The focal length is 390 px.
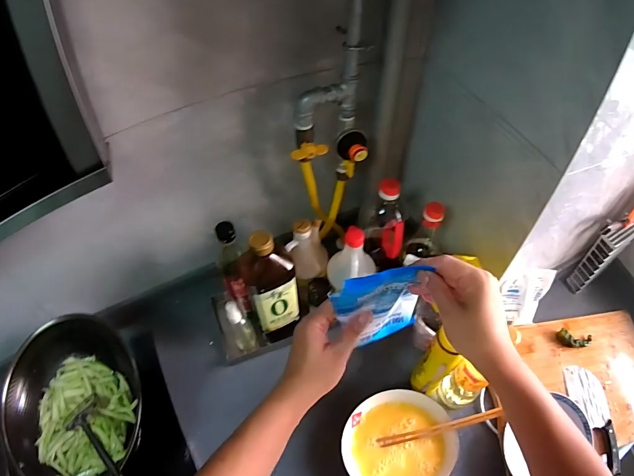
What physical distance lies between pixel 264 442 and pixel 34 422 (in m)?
0.55

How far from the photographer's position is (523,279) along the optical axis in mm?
679

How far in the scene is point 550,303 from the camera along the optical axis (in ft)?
2.67

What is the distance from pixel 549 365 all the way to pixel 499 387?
1.607ft

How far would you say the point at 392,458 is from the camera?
1.882 feet

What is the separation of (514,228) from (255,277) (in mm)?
427

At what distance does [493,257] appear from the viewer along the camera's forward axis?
2.088 ft

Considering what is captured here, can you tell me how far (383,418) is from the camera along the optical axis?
615 millimetres

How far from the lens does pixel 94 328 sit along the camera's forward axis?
0.62m

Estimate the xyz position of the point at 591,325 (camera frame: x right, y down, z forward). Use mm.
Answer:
(637, 185, 710)

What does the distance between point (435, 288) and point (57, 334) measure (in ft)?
2.26

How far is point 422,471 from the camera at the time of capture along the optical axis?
555mm

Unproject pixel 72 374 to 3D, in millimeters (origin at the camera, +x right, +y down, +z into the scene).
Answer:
(-480, 238, 594)

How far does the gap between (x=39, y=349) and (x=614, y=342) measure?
127.1 cm

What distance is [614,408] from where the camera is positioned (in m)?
0.59

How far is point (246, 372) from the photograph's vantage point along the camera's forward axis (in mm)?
742

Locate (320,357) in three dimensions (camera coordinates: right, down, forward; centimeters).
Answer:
(0.3, 12.4, 38.6)
